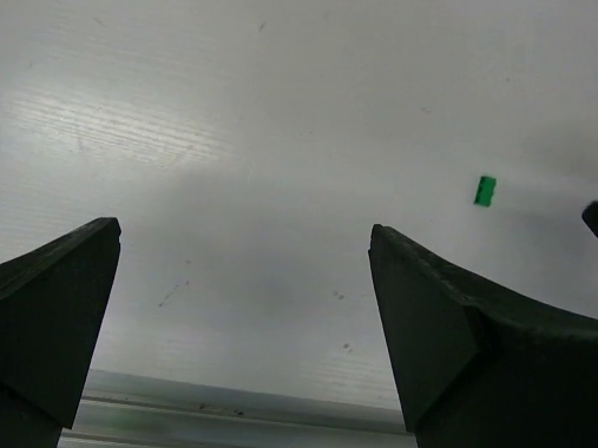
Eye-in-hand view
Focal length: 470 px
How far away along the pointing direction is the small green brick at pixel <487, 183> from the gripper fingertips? About 6.0 in.
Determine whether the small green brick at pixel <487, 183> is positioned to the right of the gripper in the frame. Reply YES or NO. YES.
